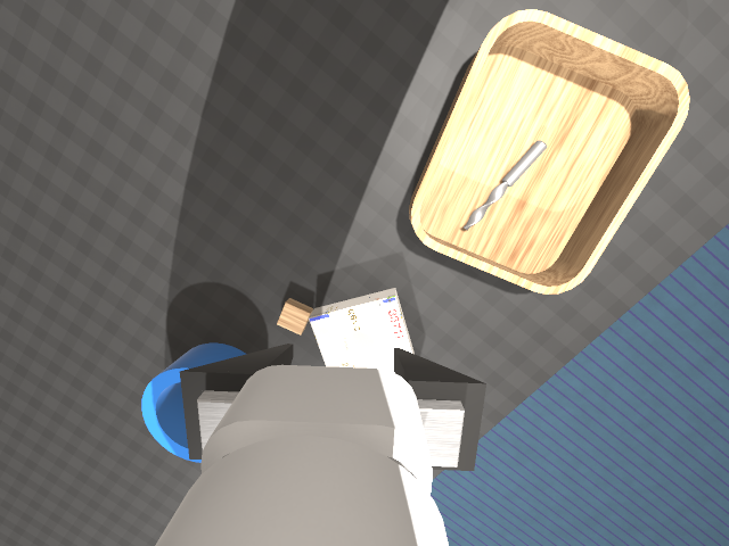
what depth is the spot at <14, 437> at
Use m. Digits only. 0.390
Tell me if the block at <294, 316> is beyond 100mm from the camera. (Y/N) Y
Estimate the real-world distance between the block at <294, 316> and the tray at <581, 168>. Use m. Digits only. 0.273
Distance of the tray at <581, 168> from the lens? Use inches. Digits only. 10.1
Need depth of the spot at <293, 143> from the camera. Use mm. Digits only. 274
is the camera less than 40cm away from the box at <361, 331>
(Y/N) Y
